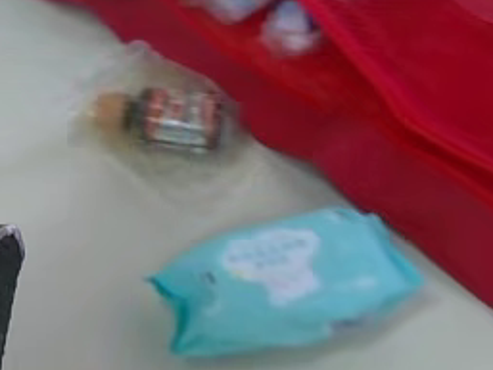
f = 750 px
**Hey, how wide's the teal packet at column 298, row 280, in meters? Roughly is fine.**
about 0.05 meters

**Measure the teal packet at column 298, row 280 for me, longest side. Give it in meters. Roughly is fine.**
about 0.09 meters

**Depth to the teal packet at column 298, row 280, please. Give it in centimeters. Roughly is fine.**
about 29 centimeters

